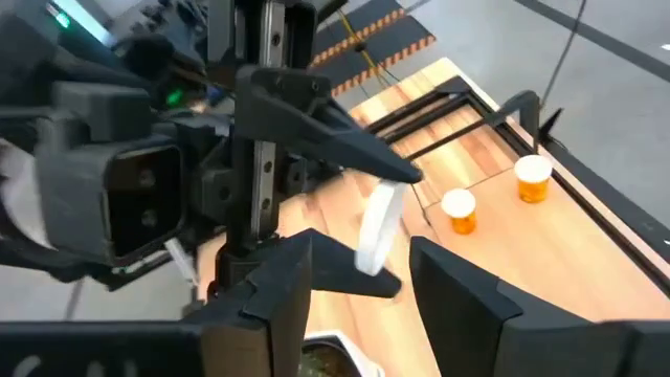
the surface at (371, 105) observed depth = 0.87 meters
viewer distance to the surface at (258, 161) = 0.16 meters
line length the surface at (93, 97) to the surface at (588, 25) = 2.45 meters
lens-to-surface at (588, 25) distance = 1.84 meters
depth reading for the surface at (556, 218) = 0.49 meters
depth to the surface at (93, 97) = 0.11 meters
